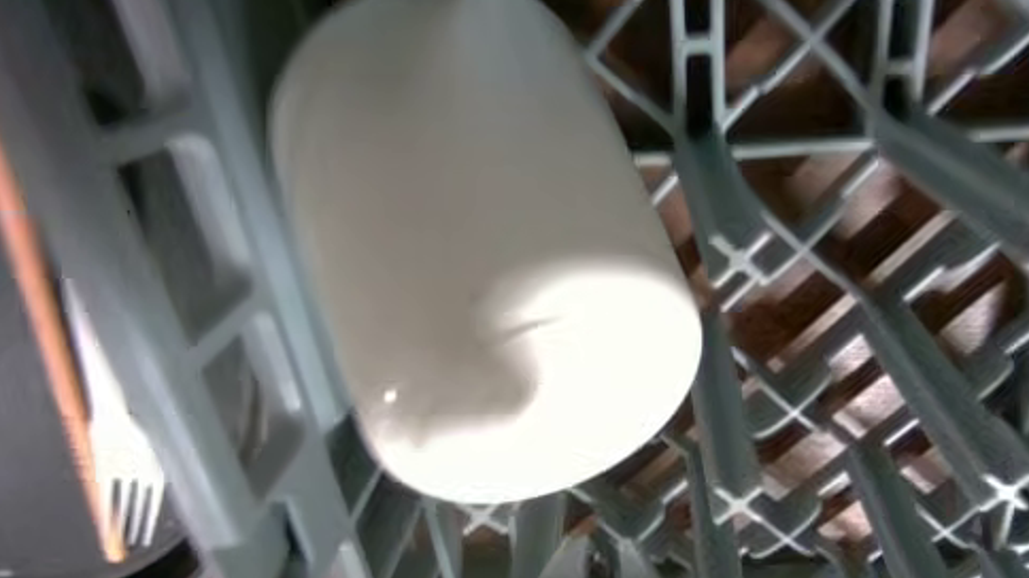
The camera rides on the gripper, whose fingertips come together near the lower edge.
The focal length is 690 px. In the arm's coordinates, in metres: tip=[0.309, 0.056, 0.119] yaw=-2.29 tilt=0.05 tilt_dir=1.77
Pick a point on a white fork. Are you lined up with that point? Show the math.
White fork: pixel (130, 481)
Where the gripper would land: (604, 453)
Offset right in the picture ≈ -0.181 m
Offset up in the picture ≈ -0.096 m
Picture right, in the arm's axes = (cos(yaw), sin(yaw)) = (cos(-2.29), sin(-2.29)) = (-0.659, -0.752)
Picture up, in the arm's axes = (-sin(yaw), cos(yaw)) = (0.752, -0.659)
Move = offset right × picture right + offset up × picture up = -0.181 × (-0.659, -0.752) + (-0.096) × (0.752, -0.659) = (0.047, 0.199) m
Target = tip + move = (0.309, 0.056) + (0.047, 0.199) = (0.356, 0.255) m
Length of the move = √(0.047² + 0.199²) = 0.204 m
Lined up (within 0.02 m)? 0.204 ≥ 0.02, so no
